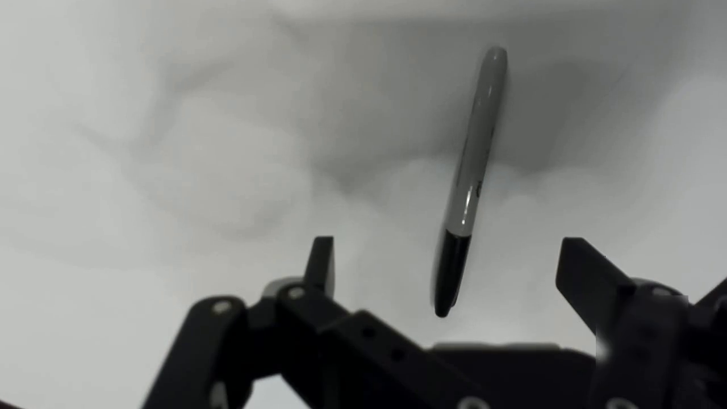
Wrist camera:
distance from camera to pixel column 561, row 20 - 18.0 cm
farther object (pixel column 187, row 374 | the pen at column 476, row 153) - the pen at column 476, row 153
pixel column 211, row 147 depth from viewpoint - 20.4 cm
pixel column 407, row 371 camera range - 7.9 cm
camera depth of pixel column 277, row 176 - 20.9 cm
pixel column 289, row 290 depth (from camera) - 11.5 cm
